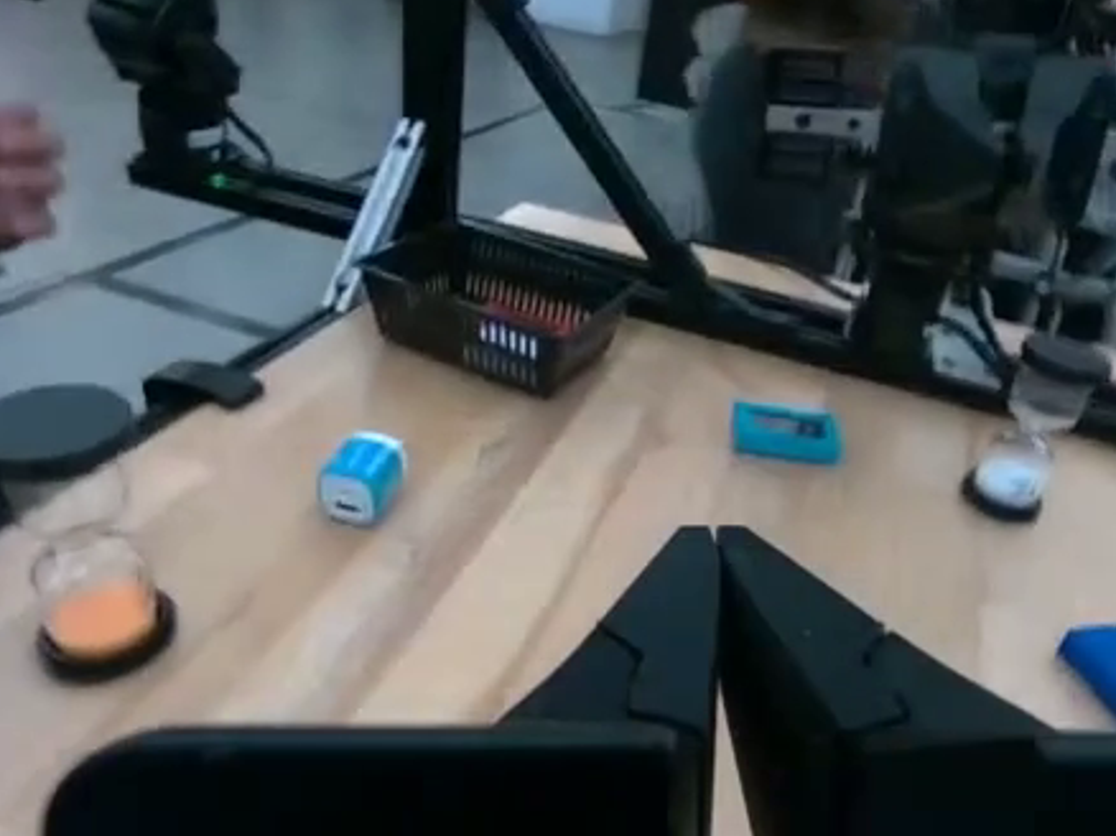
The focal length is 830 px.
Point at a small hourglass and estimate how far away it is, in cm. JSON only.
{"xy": [1066, 370], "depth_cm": 42.7}
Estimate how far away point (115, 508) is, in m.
0.287
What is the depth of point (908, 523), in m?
0.453
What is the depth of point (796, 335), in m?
0.601
